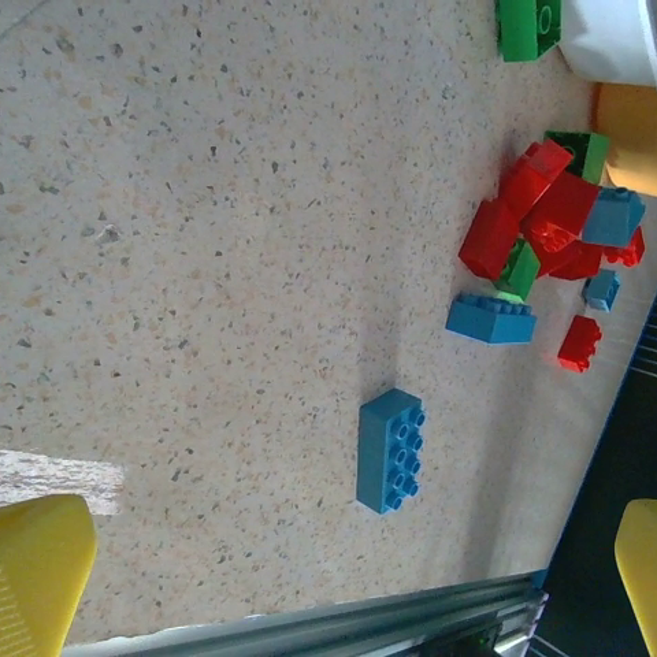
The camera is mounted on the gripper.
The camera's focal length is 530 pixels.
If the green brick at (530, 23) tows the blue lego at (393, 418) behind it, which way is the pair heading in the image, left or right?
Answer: right
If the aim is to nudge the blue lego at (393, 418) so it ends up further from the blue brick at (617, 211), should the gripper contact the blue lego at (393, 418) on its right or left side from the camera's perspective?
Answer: right
